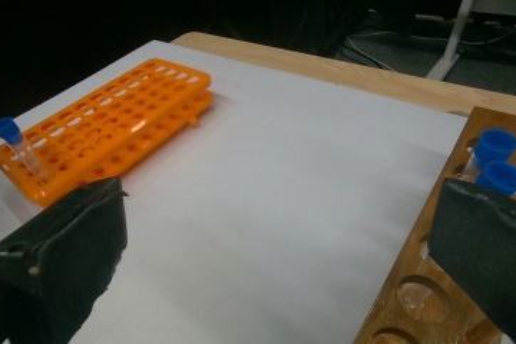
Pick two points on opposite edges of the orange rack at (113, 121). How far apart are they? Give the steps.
Physical size: about 24.3 cm
Edge pixels: (16, 185), (208, 74)
Size in the image = sqrt((208 - 16)^2 + (185 - 74)^2) = 222 px
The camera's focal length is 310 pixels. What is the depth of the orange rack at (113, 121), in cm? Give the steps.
Depth = focal length * physical size / size in the image = 310 * 24.3 / 222 = 33.9 cm
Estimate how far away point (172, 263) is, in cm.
27.3
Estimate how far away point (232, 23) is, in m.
1.548
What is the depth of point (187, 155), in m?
0.368
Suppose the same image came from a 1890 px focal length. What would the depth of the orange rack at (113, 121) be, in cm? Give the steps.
Depth = focal length * physical size / size in the image = 1890 * 24.3 / 222 = 206.9 cm
